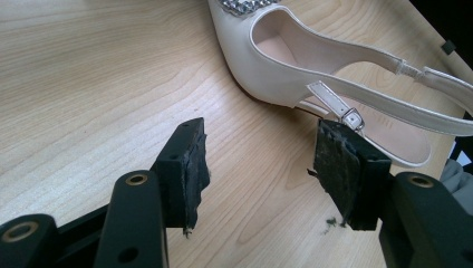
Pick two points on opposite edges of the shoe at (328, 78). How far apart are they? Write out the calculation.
Real size: about 18.7 cm
Endpoints: (215, 29), (460, 136)
Apparent size = sqrt((460 - 215)^2 + (136 - 29)^2) = 267 px
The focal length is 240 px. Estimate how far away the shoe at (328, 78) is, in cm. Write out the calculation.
Distance from the camera = focal length * real size / apparent size = 240 * 18.7 / 267 = 16.8 cm
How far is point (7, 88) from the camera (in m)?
0.15
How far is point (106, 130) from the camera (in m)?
0.16
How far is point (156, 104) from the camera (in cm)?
18.1
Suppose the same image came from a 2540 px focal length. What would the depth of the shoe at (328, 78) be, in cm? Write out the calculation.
Distance from the camera = focal length * real size / apparent size = 2540 * 18.7 / 267 = 177.9 cm
